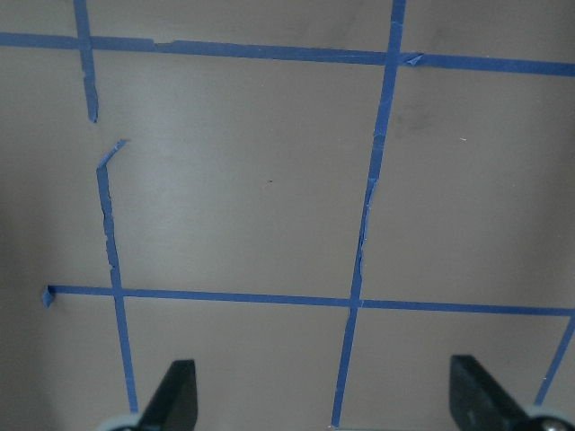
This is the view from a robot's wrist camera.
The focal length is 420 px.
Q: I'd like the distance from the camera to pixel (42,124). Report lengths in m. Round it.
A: 0.35 m
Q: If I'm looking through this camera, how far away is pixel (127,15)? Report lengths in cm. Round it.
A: 32 cm
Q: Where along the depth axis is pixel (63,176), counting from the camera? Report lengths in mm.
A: 373 mm
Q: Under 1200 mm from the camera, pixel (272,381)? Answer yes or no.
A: yes
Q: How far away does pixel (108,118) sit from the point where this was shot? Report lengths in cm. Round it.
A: 35 cm
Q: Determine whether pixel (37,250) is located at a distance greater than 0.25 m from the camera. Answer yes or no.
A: yes
